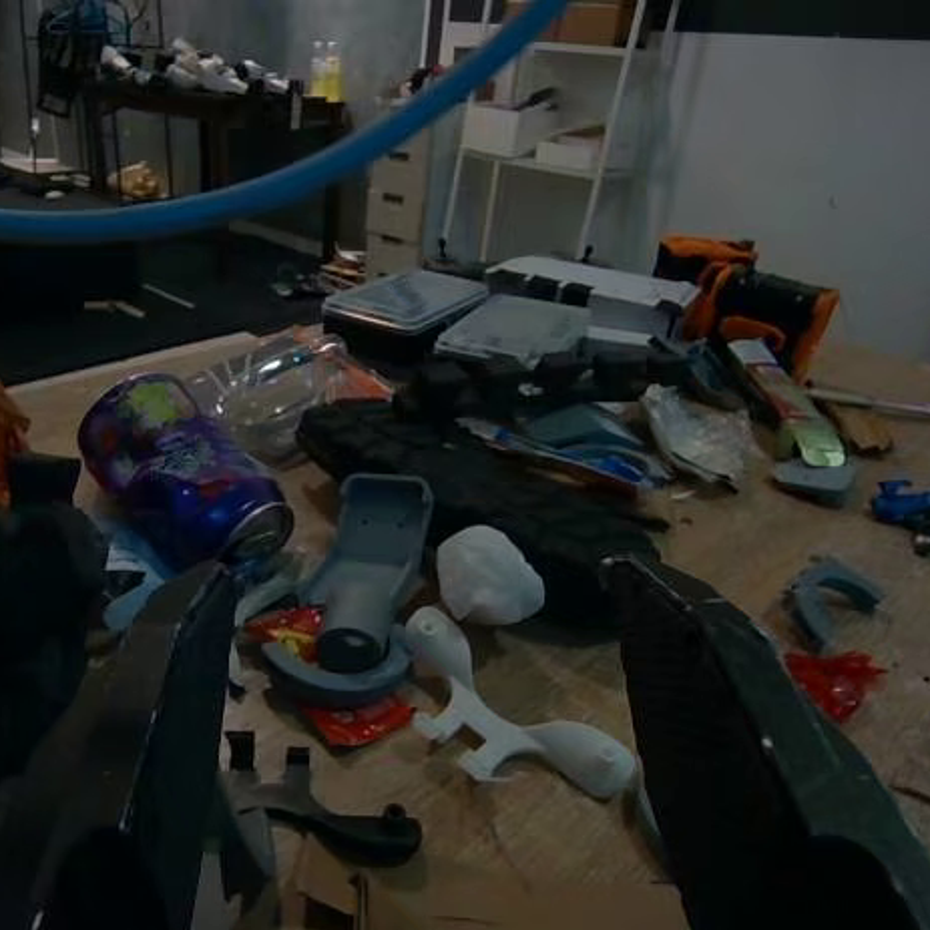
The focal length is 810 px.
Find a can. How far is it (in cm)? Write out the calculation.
Location: (167, 462)
Edge pixels: (136, 526), (230, 435)
Size in the image = sqrt((230 - 136)**2 + (526 - 435)**2) = 131 px
Actual size ~ 6.7 cm
Distance = focal length * actual size / size in the image = 810 * 6.7 / 131 = 41.4 cm
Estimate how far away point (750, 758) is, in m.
0.074
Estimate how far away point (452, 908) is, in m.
0.260
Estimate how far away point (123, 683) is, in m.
0.078
